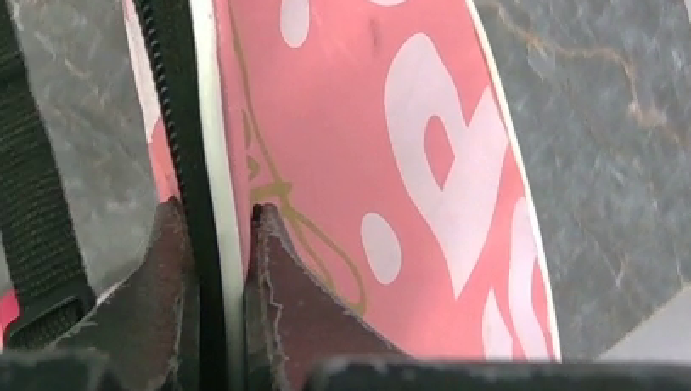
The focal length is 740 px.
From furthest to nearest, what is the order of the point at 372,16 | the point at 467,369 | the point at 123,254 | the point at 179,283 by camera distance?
the point at 123,254 → the point at 372,16 → the point at 179,283 → the point at 467,369

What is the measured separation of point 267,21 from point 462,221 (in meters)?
0.102

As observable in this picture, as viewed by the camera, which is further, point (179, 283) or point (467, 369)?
point (179, 283)

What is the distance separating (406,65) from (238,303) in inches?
5.08

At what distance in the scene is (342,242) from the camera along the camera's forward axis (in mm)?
174

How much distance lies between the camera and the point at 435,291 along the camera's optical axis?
208 millimetres

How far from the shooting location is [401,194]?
0.661ft

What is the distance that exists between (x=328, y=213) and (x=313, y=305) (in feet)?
0.253

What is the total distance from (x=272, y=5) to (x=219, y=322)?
84mm

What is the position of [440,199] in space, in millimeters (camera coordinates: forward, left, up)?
(220, -27, -1)

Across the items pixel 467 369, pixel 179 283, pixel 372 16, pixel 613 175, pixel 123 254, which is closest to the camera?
pixel 467 369

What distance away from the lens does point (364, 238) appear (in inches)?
7.15

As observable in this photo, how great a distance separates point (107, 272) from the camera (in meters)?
0.368

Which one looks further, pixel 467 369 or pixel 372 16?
pixel 372 16

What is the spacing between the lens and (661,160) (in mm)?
532

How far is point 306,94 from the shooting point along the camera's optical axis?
16.7cm

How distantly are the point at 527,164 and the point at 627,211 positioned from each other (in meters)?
0.096

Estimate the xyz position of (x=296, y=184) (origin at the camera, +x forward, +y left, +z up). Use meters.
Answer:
(0.160, 0.011, 0.003)

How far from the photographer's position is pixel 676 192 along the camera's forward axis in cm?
54.6

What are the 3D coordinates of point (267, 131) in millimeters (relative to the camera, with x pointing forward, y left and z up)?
(152, 17, 13)

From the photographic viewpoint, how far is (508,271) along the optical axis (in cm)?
25.4

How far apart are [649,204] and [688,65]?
0.318 ft

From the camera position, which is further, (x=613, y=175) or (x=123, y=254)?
(x=613, y=175)
